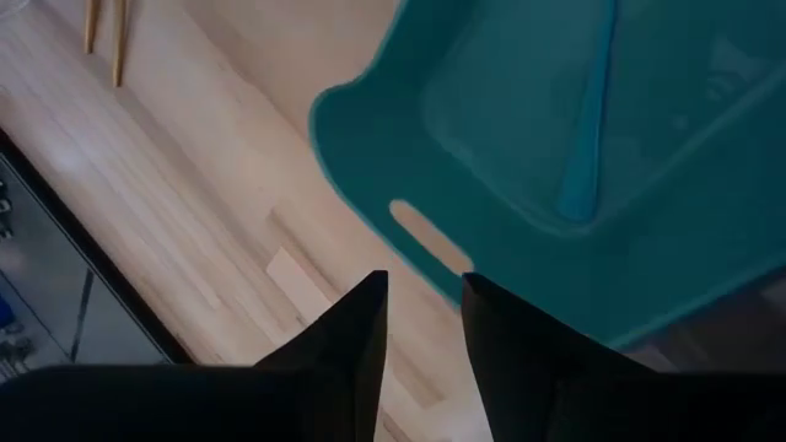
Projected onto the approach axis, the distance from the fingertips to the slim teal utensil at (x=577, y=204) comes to 94 mm.
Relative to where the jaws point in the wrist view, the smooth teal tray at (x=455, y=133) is 29 mm up.
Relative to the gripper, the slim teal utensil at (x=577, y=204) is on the right.
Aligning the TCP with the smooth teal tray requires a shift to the right.
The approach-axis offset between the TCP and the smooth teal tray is 125 mm.
